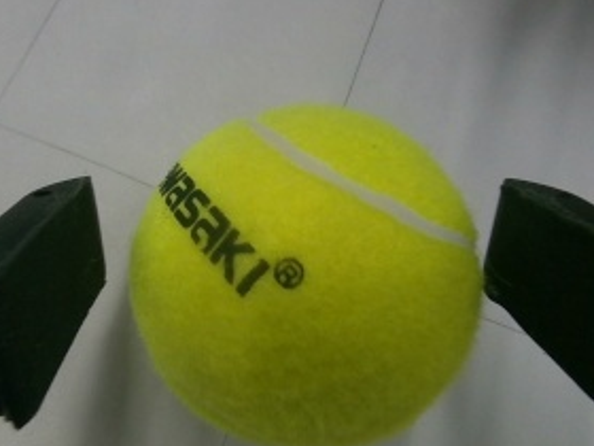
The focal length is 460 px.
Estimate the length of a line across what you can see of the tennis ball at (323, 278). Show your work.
Actual span ≈ 5.9 cm
Endpoints: (130, 278), (480, 278)
Span in the image = 480 − 130 = 350 px
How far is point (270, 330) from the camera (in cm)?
6.4
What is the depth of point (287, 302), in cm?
6.3
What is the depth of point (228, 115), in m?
0.138
